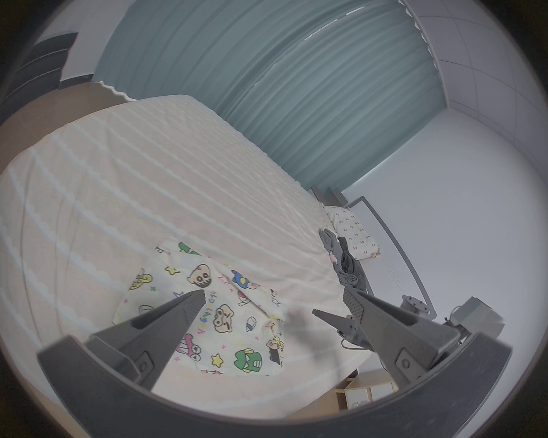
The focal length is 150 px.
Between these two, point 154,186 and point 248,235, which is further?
point 248,235

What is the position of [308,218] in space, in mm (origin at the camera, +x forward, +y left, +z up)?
(1001, -245, 7)

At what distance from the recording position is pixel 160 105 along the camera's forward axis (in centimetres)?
48.7

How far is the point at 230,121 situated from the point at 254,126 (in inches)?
9.11

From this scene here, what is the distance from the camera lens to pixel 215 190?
462 millimetres

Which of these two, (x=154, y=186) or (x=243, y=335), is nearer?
(x=243, y=335)

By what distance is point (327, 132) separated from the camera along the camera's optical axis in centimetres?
137.0

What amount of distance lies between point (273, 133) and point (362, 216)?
4.354ft

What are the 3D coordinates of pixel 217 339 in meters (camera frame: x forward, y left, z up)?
(0.195, 0.094, -0.201)

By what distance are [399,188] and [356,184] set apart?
592mm

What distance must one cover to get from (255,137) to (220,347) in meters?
1.550

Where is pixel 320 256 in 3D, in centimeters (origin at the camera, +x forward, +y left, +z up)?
(73.9, -24.4, -19.6)

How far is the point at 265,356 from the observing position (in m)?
0.221

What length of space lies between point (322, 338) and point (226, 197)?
22.48 inches

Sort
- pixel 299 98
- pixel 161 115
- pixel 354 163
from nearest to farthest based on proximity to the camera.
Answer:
pixel 161 115 < pixel 299 98 < pixel 354 163

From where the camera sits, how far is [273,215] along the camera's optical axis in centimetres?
64.9

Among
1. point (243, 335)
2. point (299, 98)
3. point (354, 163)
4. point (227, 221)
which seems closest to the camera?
point (243, 335)

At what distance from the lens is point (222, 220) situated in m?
0.409

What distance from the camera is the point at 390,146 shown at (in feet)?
4.850

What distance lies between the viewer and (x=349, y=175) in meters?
1.810

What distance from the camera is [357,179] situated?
1.858 meters

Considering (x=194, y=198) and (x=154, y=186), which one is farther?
(x=194, y=198)

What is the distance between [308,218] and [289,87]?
1.169 meters
